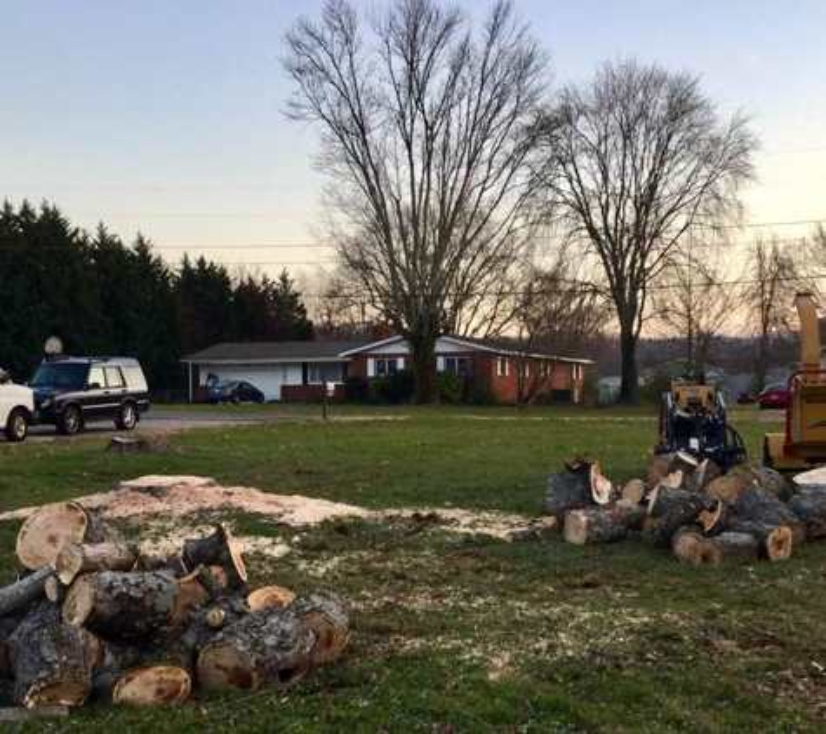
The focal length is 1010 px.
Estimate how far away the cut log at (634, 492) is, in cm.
1106.2
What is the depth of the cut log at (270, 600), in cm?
653.7
